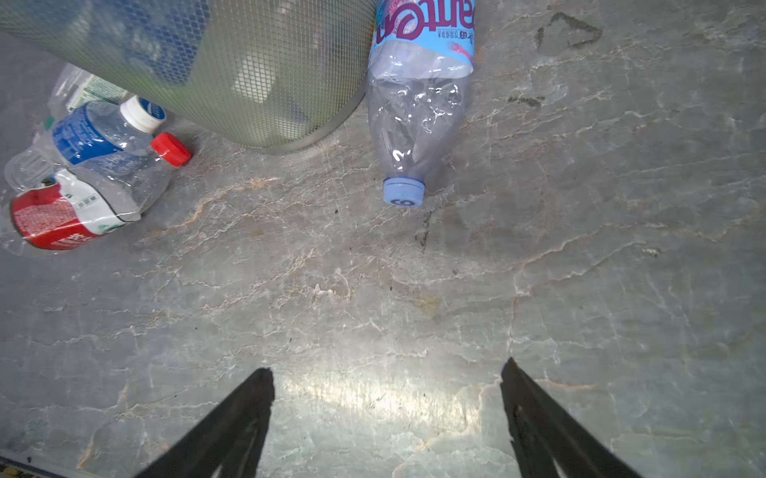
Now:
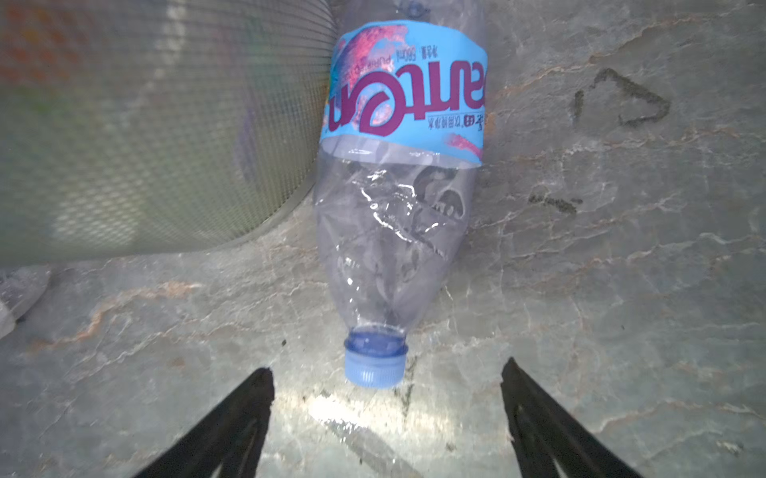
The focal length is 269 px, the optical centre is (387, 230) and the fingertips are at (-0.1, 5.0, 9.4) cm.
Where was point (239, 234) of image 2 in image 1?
[308, 131]
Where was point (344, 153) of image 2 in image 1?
[387, 51]
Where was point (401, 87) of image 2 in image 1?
[422, 11]
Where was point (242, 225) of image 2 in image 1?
[312, 124]
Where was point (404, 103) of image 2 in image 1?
[423, 20]
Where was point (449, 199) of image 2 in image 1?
[452, 91]
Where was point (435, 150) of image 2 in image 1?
[442, 53]
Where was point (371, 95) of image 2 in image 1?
[404, 16]
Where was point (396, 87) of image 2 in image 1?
[418, 11]
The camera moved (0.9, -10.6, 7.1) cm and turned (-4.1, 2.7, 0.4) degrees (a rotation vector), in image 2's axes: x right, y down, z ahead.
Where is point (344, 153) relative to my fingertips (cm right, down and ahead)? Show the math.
Match in image 1: (387, 51)
Lens distortion: small, but non-square pixels can throw off triangulation
Depth ≈ 12.4 cm
Right of the camera ≈ -2.0 cm
Down from the camera ≈ -3.3 cm
Offset = (right, down, depth) - fingertips = (-2.0, -3.3, 12.4) - (-0.1, 5.0, 9.4) = (-1.9, -8.3, 3.0) cm
Between the fingers? no
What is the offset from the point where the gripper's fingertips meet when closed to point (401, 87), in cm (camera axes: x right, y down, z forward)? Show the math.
Match in image 1: (422, 11)
Lens distortion: small, but non-square pixels can throw off triangulation
Depth ≈ 11.8 cm
Right of the camera ≈ 0.6 cm
Down from the camera ≈ -5.9 cm
Offset = (right, down, depth) - fingertips = (0.6, -5.9, 11.8) - (-0.1, 5.0, 9.4) = (0.7, -10.9, 2.4) cm
Between the fingers? no
